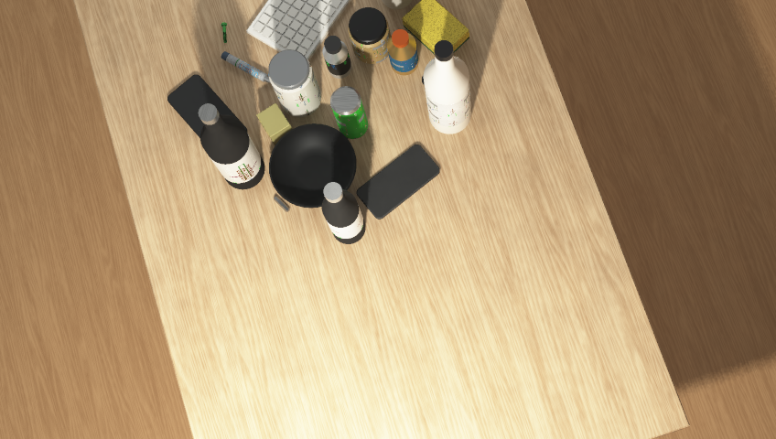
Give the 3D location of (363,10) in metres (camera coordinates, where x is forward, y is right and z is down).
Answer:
(2.228, -0.043, -0.369)

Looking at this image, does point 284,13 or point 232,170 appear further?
point 284,13

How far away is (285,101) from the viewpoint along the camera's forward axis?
2219 millimetres

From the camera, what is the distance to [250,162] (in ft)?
7.108

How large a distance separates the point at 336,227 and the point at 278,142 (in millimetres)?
222

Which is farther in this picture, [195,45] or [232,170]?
[195,45]

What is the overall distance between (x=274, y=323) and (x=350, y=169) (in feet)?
0.989

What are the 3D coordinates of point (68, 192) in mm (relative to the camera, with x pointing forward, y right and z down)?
(2934, -742, -63)

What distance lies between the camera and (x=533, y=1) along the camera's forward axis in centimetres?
296.4

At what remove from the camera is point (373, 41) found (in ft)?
7.269

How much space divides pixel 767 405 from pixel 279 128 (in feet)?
4.021

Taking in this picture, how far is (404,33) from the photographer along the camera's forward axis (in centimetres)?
219.6

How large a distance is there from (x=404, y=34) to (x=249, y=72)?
311 millimetres

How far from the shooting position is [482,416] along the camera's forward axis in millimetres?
2128

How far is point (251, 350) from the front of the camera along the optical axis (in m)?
2.189

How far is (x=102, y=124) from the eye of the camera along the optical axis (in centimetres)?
297.1

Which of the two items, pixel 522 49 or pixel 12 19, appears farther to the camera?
pixel 12 19
